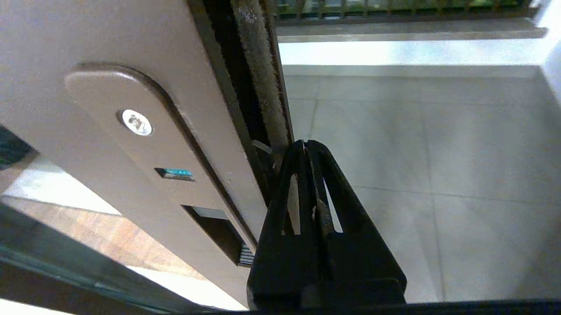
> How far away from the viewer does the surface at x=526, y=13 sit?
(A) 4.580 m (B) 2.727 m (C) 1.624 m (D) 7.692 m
C
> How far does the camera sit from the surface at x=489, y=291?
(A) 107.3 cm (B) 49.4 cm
A
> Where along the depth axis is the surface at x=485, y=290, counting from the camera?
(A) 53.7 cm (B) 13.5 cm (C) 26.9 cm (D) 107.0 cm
D
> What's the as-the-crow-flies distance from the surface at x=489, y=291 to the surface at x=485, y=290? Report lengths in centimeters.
1.6 cm.
